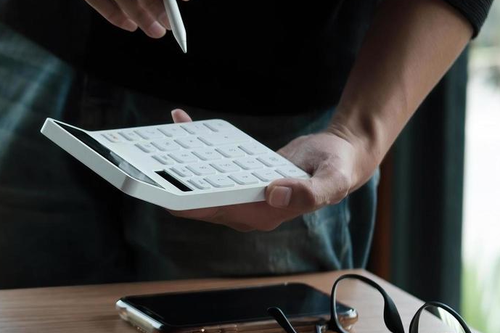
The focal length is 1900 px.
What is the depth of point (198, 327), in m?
1.22
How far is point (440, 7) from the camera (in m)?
1.37
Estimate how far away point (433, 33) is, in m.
1.37
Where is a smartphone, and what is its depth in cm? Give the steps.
Pixel: (228, 314)
Opposite edges: (122, 317), (353, 308)
Size in the image = √((353 - 122)² + (317 - 308)²) = 231 px
Real size ≈ 15.2 cm
Distance = focal length × real size / size in the image = 1900 × 15.2 / 231 = 125.0 cm
